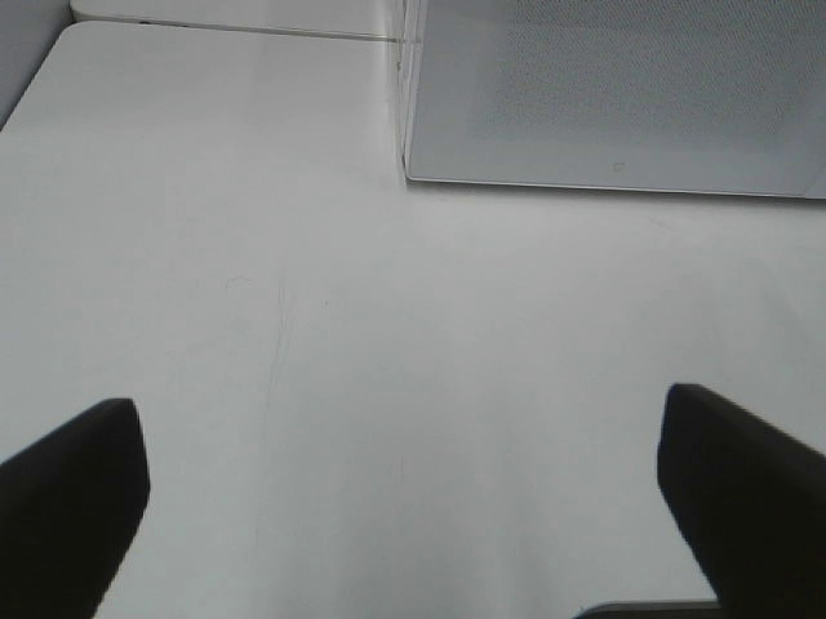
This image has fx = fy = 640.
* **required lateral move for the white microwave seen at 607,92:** right
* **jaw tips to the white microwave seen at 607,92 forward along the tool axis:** 389 mm
